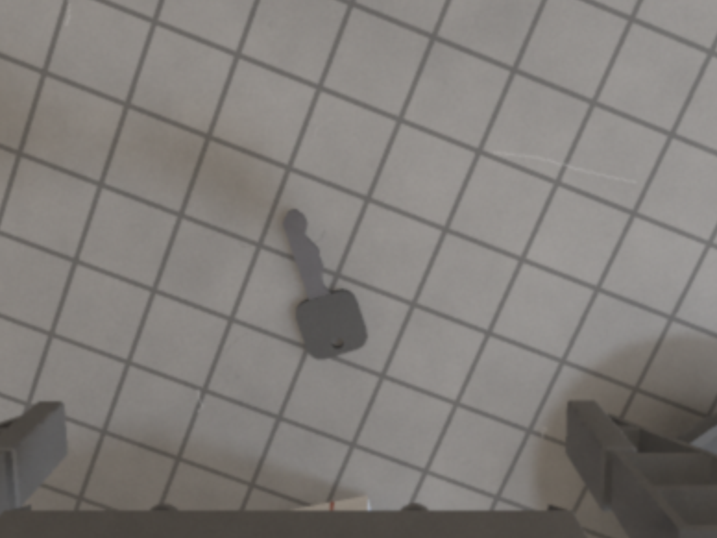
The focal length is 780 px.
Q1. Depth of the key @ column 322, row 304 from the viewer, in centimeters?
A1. 25.4 centimeters

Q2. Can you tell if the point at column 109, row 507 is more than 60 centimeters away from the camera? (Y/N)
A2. N

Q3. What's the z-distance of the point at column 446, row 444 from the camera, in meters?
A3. 0.270 meters

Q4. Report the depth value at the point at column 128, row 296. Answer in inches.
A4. 10.1 inches

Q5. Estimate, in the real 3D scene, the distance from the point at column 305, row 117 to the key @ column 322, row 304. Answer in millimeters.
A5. 60 millimeters

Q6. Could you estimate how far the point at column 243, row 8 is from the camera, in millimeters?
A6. 233 millimeters

